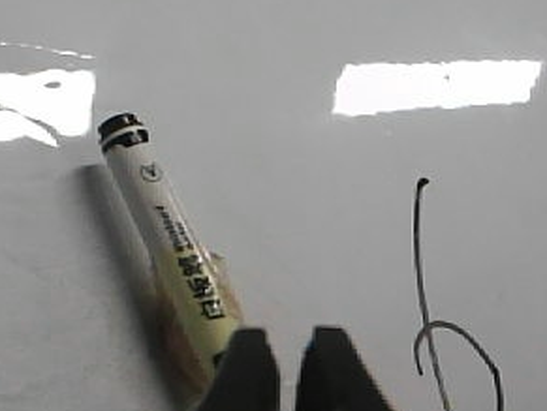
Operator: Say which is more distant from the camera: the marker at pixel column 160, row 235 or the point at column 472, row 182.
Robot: the point at column 472, row 182
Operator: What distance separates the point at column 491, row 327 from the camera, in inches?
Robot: 14.5 in
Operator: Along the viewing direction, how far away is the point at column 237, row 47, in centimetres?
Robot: 35.9 cm
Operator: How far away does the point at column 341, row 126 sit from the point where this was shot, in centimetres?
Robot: 37.1 cm
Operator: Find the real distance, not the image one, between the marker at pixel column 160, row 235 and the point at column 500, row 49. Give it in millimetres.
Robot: 246 mm
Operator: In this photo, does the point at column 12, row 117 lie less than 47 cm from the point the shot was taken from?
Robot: yes
